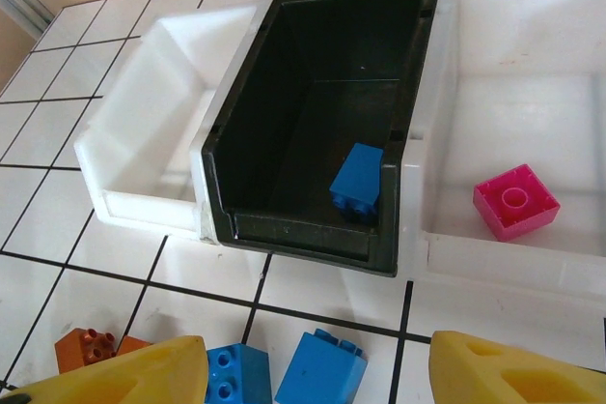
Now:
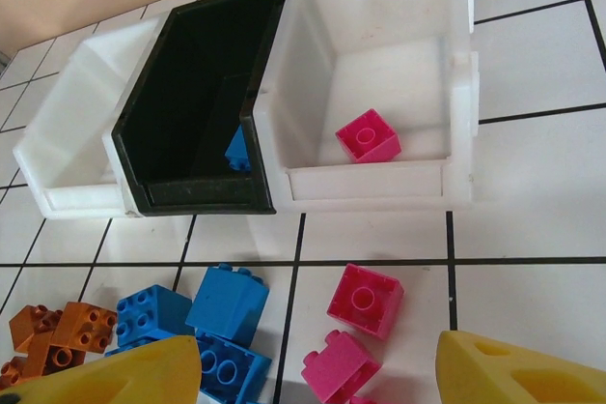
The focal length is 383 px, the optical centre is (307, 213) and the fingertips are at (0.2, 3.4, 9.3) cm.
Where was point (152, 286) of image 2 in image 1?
[234, 345]
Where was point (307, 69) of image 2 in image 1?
[447, 102]
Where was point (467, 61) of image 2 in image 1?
out of view
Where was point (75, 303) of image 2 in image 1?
[134, 338]
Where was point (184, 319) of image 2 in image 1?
[269, 390]
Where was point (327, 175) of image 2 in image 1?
[480, 251]
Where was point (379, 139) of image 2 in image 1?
[535, 208]
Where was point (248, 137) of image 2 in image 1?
[387, 190]
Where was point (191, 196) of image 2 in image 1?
[288, 237]
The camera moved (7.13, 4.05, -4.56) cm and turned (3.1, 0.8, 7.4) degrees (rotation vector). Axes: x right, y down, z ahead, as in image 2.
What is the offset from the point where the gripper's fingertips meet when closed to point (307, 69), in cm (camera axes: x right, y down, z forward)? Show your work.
Same point in image 1: (447, 102)
Lens distortion: small
Corrected for the turn = (447, 102) rotated by (-3.1, -0.8, -7.4) degrees = (425, 108)
Parallax in x = 425 - 307 = 118 px
Pixels from centre = 425 - 307 = 118 px
Depth = (focal length * move right - pixels from centre * move ahead) / parallax = (383 * 7.13 - 118 * (-4.56)) / 118 = (2730.79 - (-538.08)) / 118 = 3268.87 / 118 = 27.7 cm
Right of the camera = (x - centre x) * depth / focal length = (307 - 307) * 27.7 / 383 = 0.0 cm
Down from the camera = (y - centre y) * depth / focal length = (69 - 213) * 27.7 / 383 = -10.4 cm
From the fingertips = (right, down, depth) - fingertips = (0.0, -10.4, 27.7) - (0.2, 3.4, 9.3) = (-0.2, -13.8, 18.4) cm
Would closing now pinch that exact spot? no
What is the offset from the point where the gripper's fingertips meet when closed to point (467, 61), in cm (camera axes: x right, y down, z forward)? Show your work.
Same point in image 1: out of view, so can't triangulate
Depth: about 18.8 cm
Right of the camera: about 8.0 cm
Down from the camera: about -7.6 cm
From the fingertips = (right, down, depth) - fingertips = (8.0, -7.6, 18.8) - (0.2, 3.4, 9.3) = (7.8, -11.0, 9.5) cm
Would closing now pinch that exact spot? no
